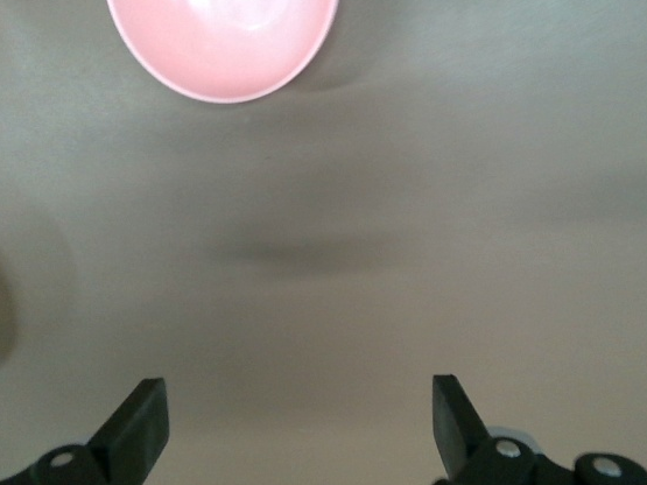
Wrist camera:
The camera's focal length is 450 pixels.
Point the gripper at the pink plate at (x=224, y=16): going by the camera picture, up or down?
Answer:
It's up.
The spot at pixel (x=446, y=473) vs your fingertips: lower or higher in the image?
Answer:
The spot at pixel (x=446, y=473) is lower in the image.
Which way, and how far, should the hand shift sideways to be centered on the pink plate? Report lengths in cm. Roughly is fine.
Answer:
Looks like 6 centimetres to the left.
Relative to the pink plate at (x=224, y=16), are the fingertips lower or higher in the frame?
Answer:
In the frame, the fingertips appear lower than the pink plate at (x=224, y=16).
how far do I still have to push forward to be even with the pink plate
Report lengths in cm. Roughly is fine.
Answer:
Approx. 15 centimetres.
